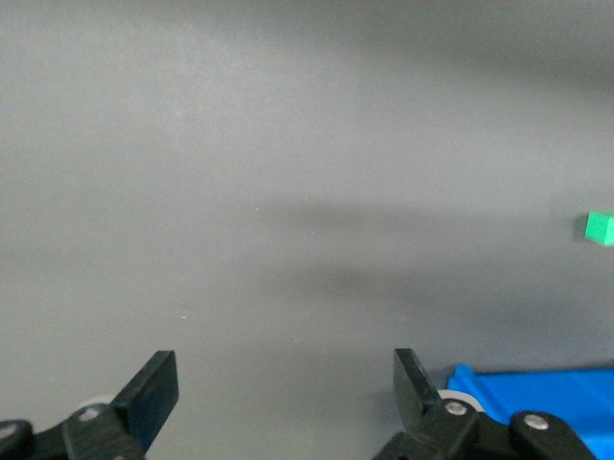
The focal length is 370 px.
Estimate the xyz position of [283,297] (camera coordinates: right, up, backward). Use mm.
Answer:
(-36, -87, -513)

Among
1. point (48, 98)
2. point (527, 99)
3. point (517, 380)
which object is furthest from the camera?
point (517, 380)

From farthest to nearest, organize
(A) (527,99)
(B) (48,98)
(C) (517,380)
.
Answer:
1. (C) (517,380)
2. (A) (527,99)
3. (B) (48,98)

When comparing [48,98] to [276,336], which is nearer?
[48,98]

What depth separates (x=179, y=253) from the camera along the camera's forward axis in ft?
1.590

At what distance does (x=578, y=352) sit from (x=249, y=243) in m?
0.534

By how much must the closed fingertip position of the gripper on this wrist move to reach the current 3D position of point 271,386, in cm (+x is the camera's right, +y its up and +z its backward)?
(-4.8, -16.5, -38.7)

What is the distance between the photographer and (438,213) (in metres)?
0.495

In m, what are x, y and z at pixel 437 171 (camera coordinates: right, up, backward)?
(0.165, 0.082, -0.479)

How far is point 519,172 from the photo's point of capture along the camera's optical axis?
488mm

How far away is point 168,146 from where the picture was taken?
17.56 inches

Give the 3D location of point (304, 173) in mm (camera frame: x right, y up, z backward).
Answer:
(-7, 76, -468)

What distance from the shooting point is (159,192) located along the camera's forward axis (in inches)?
18.13

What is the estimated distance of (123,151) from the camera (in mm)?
444

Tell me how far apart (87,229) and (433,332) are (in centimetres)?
49.3

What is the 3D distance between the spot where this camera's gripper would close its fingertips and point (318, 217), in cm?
33.2

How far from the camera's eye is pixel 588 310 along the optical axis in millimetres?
556

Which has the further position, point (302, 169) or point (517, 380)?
point (517, 380)

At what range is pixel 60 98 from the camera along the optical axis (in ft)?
1.386

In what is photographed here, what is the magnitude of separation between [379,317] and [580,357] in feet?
1.109

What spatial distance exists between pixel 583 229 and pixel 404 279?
0.862 ft

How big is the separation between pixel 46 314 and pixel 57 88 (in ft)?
0.957

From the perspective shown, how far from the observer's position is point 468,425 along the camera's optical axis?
0.323ft

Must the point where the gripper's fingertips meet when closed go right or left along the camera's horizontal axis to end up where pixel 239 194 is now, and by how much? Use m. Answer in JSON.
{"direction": "left", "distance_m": 0.079}

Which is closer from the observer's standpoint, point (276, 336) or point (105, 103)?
point (105, 103)

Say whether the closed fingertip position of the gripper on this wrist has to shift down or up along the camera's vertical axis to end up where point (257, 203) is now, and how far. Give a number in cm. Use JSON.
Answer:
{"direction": "up", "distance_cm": 10.1}

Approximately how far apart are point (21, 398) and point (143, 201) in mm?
347
